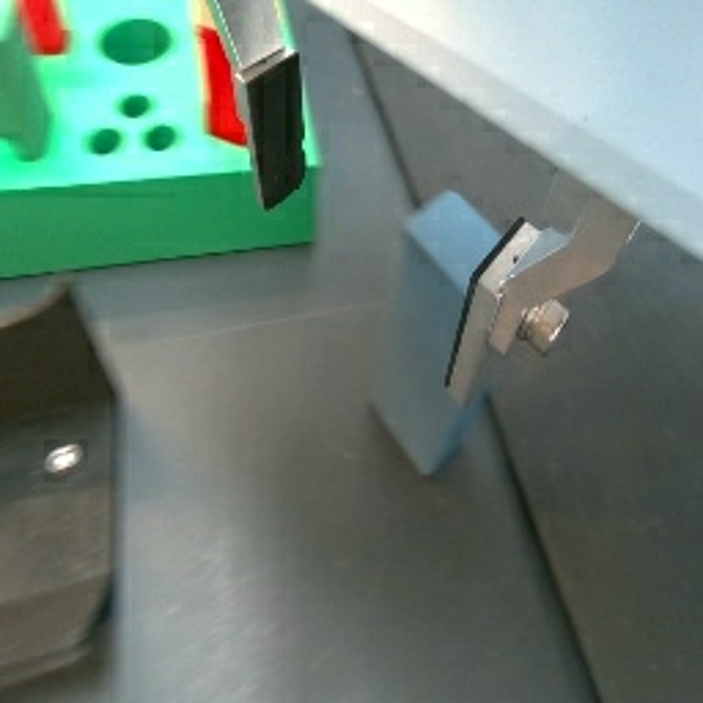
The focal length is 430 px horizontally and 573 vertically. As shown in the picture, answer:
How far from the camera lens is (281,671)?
0.187m

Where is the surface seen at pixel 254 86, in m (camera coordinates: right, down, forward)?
(-0.028, -0.062, 0.132)

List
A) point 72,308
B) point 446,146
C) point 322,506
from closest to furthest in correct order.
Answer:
1. point 72,308
2. point 322,506
3. point 446,146

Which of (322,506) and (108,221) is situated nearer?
(322,506)

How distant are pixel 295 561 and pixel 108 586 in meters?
0.083

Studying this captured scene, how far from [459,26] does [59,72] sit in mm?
305

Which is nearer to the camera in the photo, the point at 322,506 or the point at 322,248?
the point at 322,506

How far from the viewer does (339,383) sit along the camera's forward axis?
256 mm

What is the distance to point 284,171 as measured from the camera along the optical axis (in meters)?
0.155

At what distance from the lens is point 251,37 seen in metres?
0.128

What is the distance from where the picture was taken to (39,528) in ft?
0.642

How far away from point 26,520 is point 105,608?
0.050m

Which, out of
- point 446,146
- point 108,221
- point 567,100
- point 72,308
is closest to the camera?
point 567,100

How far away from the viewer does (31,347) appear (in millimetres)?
191

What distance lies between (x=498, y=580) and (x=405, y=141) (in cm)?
25.8

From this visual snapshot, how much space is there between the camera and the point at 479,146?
0.300 meters

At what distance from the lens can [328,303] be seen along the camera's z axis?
0.282 meters

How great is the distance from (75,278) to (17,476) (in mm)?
104

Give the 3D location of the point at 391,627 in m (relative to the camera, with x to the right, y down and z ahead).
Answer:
(0.022, 0.097, 0.200)

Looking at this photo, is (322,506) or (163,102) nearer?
(322,506)

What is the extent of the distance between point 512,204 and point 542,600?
6.85 inches

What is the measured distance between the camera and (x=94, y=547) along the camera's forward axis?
0.640 feet

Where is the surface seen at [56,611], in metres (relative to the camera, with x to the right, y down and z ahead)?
(-0.116, 0.078, 0.171)
